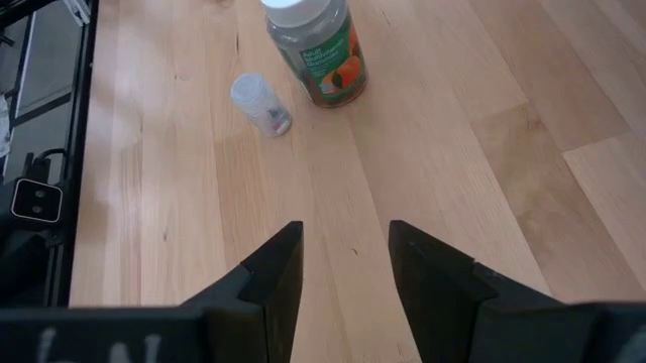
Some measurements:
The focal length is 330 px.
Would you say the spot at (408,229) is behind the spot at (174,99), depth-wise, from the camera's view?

no

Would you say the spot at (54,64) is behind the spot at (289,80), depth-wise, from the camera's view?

yes

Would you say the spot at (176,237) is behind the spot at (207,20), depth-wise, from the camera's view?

no

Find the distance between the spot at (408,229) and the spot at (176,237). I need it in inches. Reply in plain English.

Roughly 10.7 inches.

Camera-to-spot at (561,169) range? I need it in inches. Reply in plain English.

Approximately 8.9 inches.

